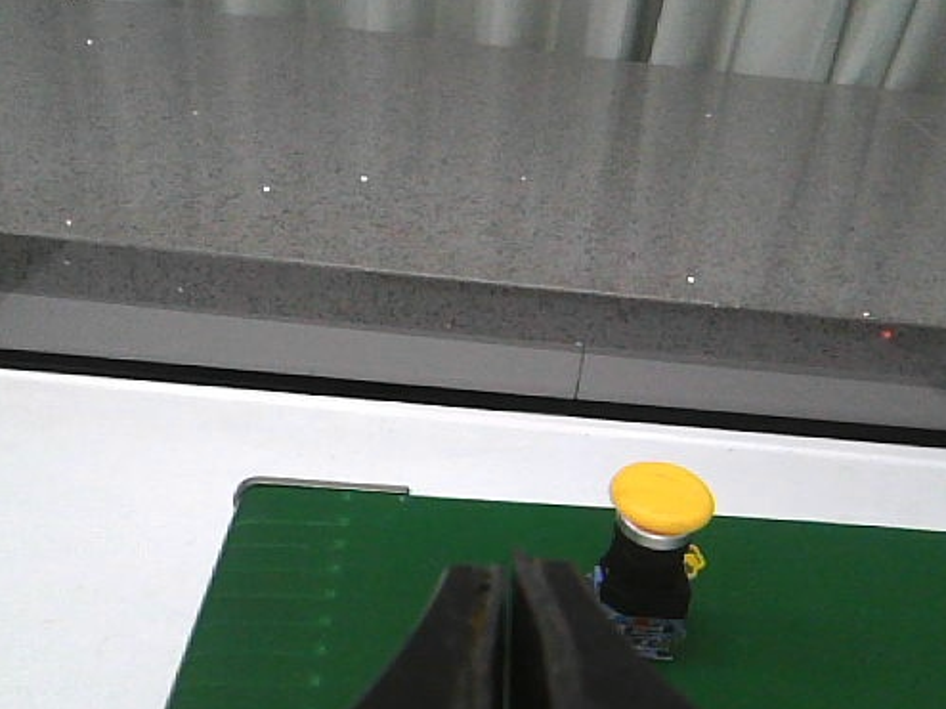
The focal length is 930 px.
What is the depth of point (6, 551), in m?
0.473
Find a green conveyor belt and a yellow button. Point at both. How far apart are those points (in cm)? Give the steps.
Green conveyor belt: pixel (895, 666), depth ≈ 37.9 cm
Yellow button: pixel (658, 497), depth ≈ 33.2 cm
Gap in the image plane ≈ 12.5 cm
Depth gap = 37.9 − 33.2 = 4.7 cm
Straight-line distance = √(gap in the image plane² + depth gap²) = √(12.5² + 4.7²) = 13.4 cm
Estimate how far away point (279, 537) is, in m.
0.406
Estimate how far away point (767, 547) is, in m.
0.433
